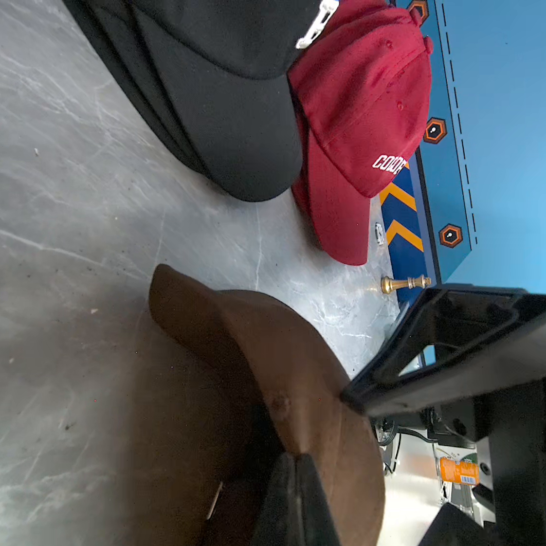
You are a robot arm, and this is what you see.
<question>distance left right from fingers to the black cap located at <215, 76> in inches? Number only. Positive means right.</question>
<answer>-1.9</answer>
<question>How far must I push the gripper forward so the fingertips line up with the red COLORADO cap located at <361, 100> in inches? Number only.</question>
<answer>10.6</answer>
<question>Is the arm lined up on the red COLORADO cap located at <361, 100>, give or take 2 inches? (yes/no)</question>
<answer>no</answer>
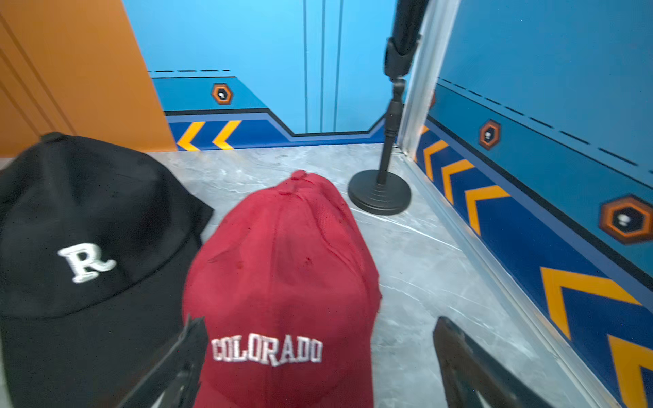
<question>distance left right from fingers to the black cap located at <88, 212> in inches? Number only. Positive means right.</question>
<answer>-8.1</answer>
<question>How far must I push the gripper forward so the fingertips line up with the black cap located at <88, 212> in inches? Number only.</question>
<answer>4.4</answer>
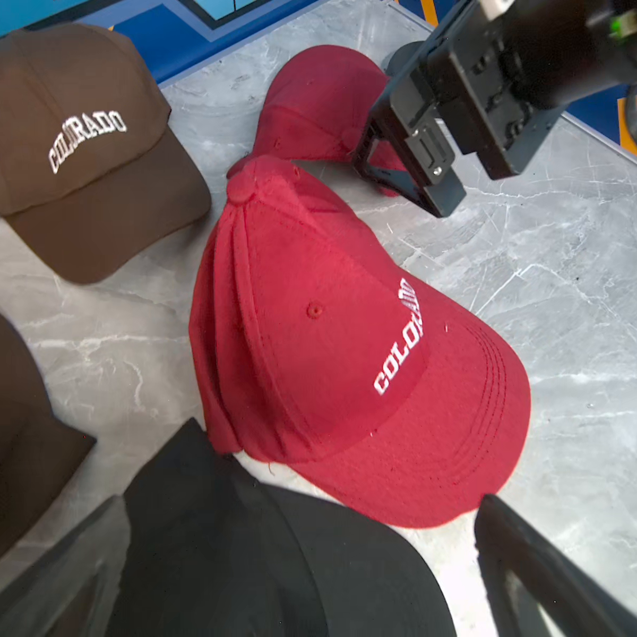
<question>distance left right from fingers to the red COLORADO cap located at <331, 341> in inches? Number only. Positive means right.</question>
<answer>0.5</answer>
<question>How far must I push the gripper forward so the fingertips line up with the red COLORADO cap located at <331, 341> in inches? Number only.</question>
<answer>3.9</answer>
